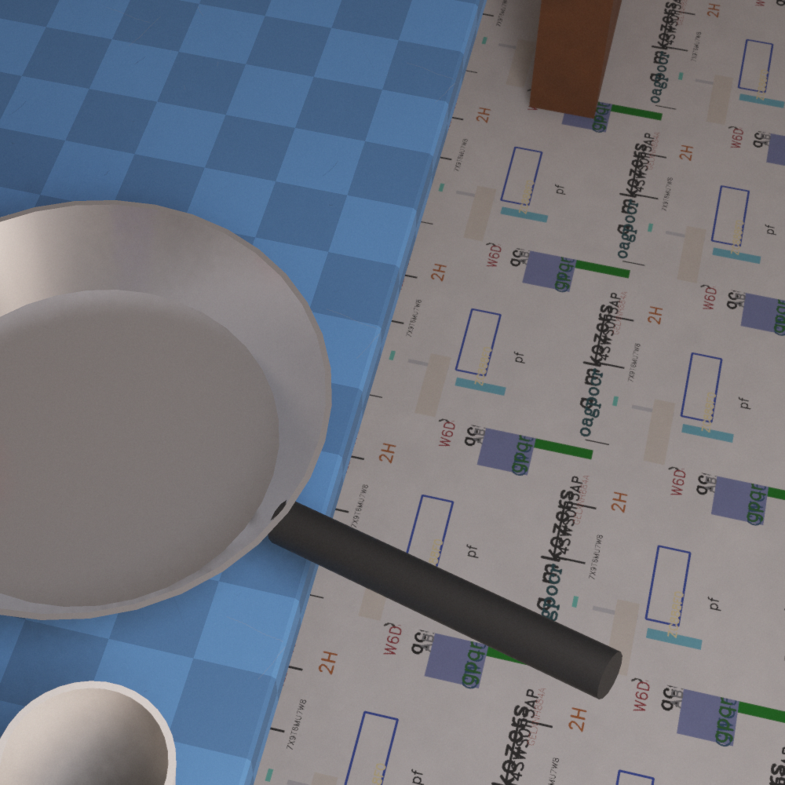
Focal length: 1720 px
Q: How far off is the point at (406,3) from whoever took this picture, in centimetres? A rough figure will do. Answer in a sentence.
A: The photo places the point at (406,3) at a depth of 103 centimeters.
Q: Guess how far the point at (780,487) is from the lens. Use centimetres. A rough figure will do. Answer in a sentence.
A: Looking through the camera, the point at (780,487) is about 183 centimeters away.
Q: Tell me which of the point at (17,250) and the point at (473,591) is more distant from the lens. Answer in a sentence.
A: Of the point at (17,250) and the point at (473,591), the camera is farther from the point at (17,250).
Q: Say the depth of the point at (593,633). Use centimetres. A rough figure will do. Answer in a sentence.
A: From the look of it, the point at (593,633) is 174 centimeters from the camera.
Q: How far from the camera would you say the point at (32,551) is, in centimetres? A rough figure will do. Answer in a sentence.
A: From the viewpoint of this photo, the point at (32,551) is 82 centimeters away.
